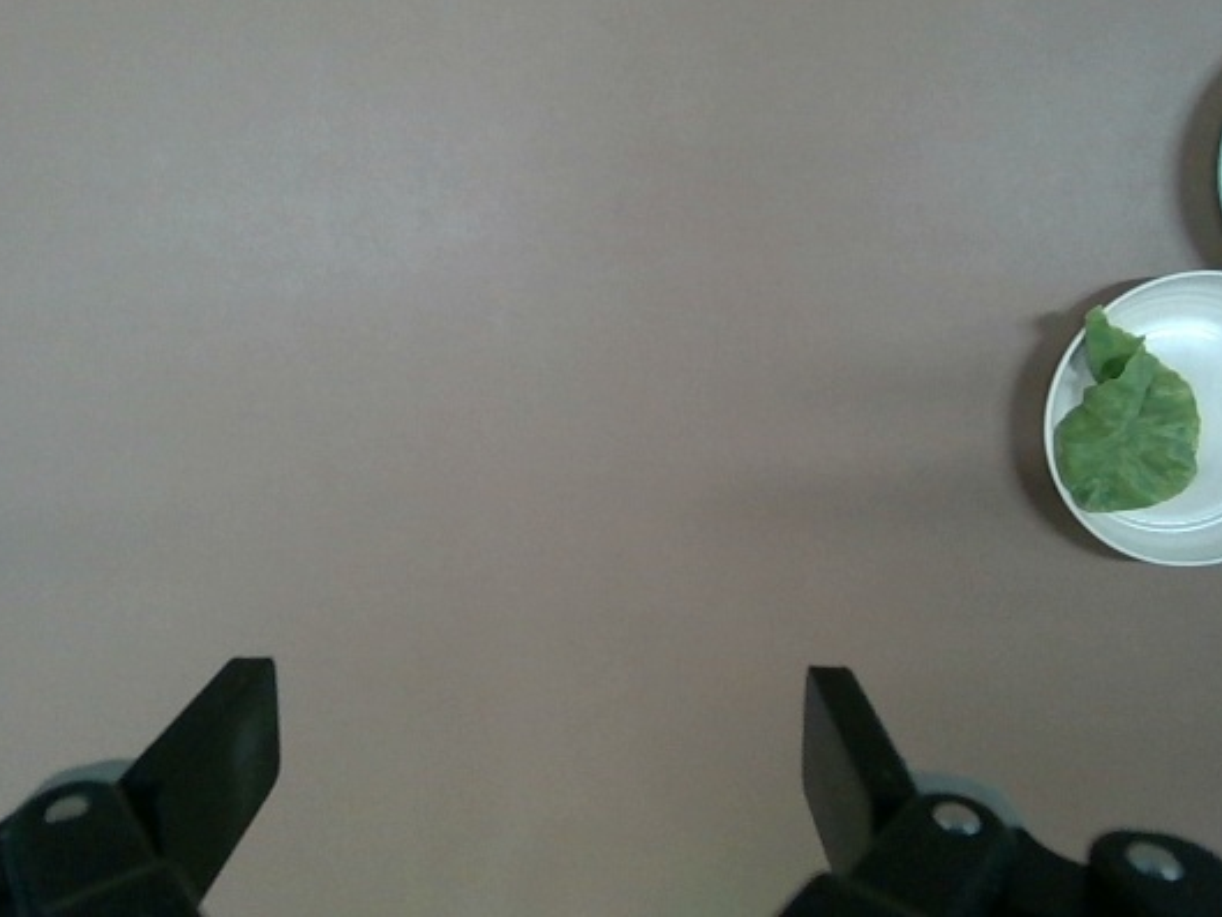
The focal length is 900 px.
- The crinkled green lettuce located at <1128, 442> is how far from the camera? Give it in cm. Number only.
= 60.1
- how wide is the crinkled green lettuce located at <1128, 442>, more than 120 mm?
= No
